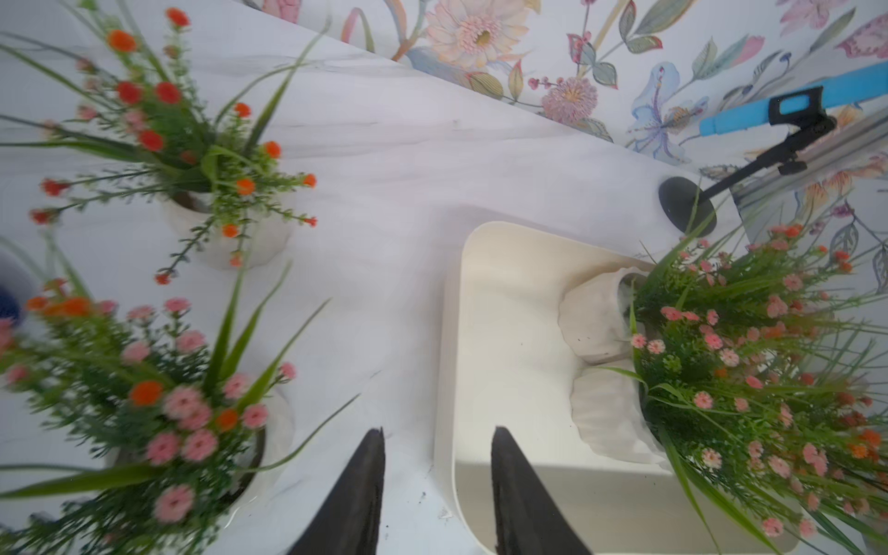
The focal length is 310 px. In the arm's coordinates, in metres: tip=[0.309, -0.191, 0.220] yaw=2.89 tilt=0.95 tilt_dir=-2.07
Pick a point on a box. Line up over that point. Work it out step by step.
Box: pixel (505, 297)
Where the gripper would land: (364, 433)
Gap right in the picture ≈ 0.150 m
Gap up in the picture ≈ 0.134 m
Picture right, in the arm's axes = (cos(yaw), sin(yaw)) = (cos(2.89), sin(2.89)) = (-0.969, 0.249)
Picture up, in the arm's axes = (-sin(yaw), cos(yaw)) = (-0.249, -0.969)
Move = gap right * picture right + gap up * picture up = 0.150 * (-0.969, 0.249) + 0.134 * (-0.249, -0.969) = (-0.179, -0.092) m
Goal = tip + move = (0.309, -0.191) + (-0.179, -0.092) = (0.130, -0.283) m
Length of the move = sqrt((-0.179)^2 + (-0.092)^2) = 0.201 m
Lined up already (within 0.02 m)? 0.201 >= 0.02, so no
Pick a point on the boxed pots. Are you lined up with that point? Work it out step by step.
Boxed pots: pixel (601, 317)
Where the gripper would land: (364, 433)
Gap right in the picture ≈ 0.224 m
Gap up in the picture ≈ 0.100 m
Picture right, in the arm's axes = (cos(yaw), sin(yaw)) = (cos(2.89), sin(2.89)) = (-0.969, 0.249)
Picture up, in the arm's axes = (-sin(yaw), cos(yaw)) = (-0.249, -0.969)
Move = gap right * picture right + gap up * picture up = 0.224 * (-0.969, 0.249) + 0.100 * (-0.249, -0.969) = (-0.242, -0.041) m
Goal = tip + move = (0.309, -0.191) + (-0.242, -0.041) = (0.067, -0.232) m
Length of the move = sqrt((-0.242)^2 + (-0.041)^2) = 0.245 m
Lined up (within 0.02 m)? 0.245 >= 0.02, so no
